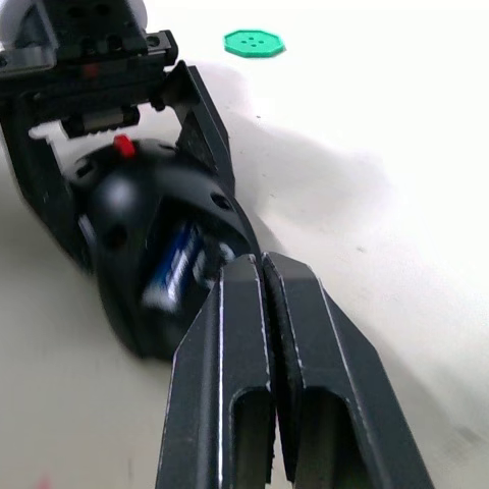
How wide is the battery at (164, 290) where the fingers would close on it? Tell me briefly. The real-world width of the battery at (164, 290) is close to 12 millimetres.
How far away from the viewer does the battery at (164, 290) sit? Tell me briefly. Measured from the camera, the battery at (164, 290) is 134 millimetres away.
